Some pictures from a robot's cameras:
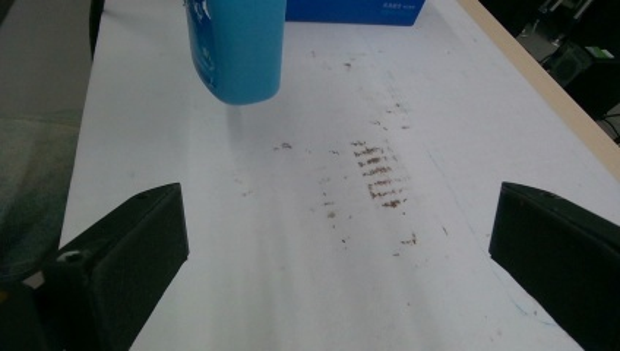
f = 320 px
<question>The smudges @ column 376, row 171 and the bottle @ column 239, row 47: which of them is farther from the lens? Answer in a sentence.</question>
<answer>When the smudges @ column 376, row 171 and the bottle @ column 239, row 47 are compared by camera distance, the farther is the smudges.</answer>
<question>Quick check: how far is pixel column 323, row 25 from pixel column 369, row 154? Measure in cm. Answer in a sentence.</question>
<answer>In the real scene, pixel column 323, row 25 and pixel column 369, row 154 are separated by 20.4 centimeters, point to point.</answer>
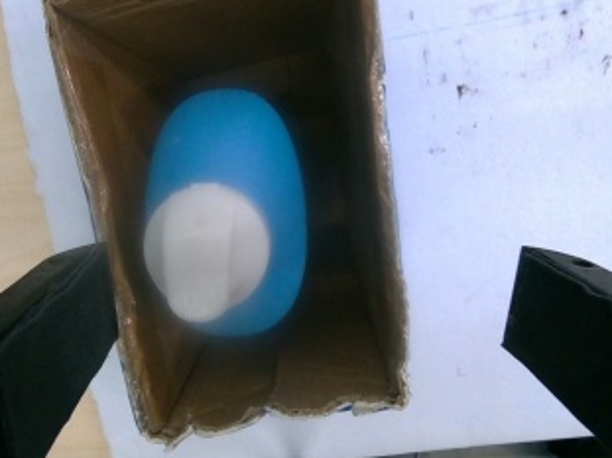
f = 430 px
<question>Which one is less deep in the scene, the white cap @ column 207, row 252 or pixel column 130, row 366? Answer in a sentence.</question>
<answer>Measured from the camera, the closer of the white cap @ column 207, row 252 and pixel column 130, row 366 is the white cap @ column 207, row 252.</answer>
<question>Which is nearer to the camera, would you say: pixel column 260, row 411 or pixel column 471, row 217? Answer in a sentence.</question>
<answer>Weighing pixel column 260, row 411 against pixel column 471, row 217 for camera distance, the nearer is pixel column 260, row 411.</answer>
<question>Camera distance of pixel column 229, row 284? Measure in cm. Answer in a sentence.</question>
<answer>Looking through the camera, pixel column 229, row 284 is about 9.9 centimeters away.</answer>
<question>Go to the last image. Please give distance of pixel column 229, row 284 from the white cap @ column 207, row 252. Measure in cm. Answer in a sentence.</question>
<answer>In the real scene, pixel column 229, row 284 and the white cap @ column 207, row 252 are separated by 0.9 centimeters, point to point.</answer>
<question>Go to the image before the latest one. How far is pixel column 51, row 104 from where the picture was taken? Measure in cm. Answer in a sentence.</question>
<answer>Pixel column 51, row 104 has a depth from the camera of 111.0 centimeters.</answer>
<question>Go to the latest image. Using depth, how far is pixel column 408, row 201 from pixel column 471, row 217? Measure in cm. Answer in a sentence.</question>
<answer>Pixel column 408, row 201 and pixel column 471, row 217 are 4.4 centimeters apart.</answer>
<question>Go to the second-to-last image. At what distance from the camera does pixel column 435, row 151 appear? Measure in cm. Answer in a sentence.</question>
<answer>The distance from the camera to pixel column 435, row 151 is 30.9 centimeters.</answer>
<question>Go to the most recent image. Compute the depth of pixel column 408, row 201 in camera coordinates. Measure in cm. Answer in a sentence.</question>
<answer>Seen from the camera, pixel column 408, row 201 lies at a depth of 29.9 centimeters.</answer>
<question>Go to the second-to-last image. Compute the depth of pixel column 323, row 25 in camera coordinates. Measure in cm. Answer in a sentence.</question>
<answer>From the lens, pixel column 323, row 25 is about 40.0 centimeters away.</answer>
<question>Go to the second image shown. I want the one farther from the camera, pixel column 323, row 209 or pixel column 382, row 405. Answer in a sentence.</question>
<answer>Between pixel column 382, row 405 and pixel column 323, row 209, the one that lies farther from the camera is pixel column 323, row 209.</answer>
